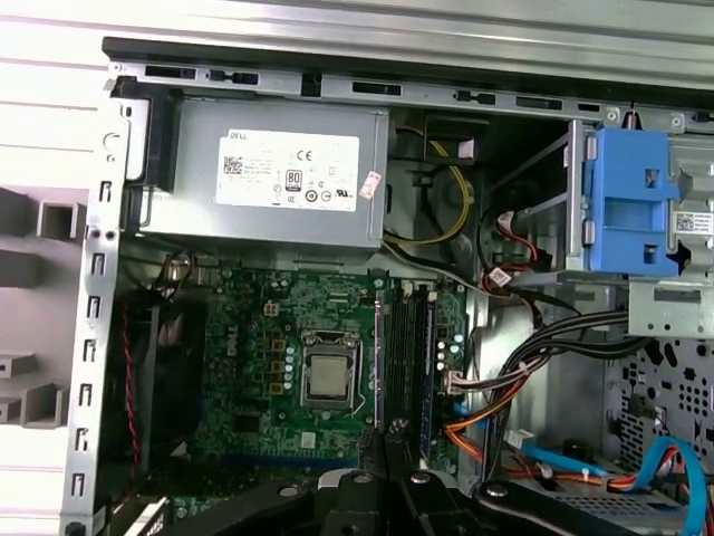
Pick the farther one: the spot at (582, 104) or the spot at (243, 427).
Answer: Farther: the spot at (243, 427)
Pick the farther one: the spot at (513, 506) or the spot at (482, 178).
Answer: Farther: the spot at (482, 178)
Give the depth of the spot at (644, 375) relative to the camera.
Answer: 37.6 cm.
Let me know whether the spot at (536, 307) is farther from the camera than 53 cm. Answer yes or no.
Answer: No
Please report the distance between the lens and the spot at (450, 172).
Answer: It's about 40.9 cm away.
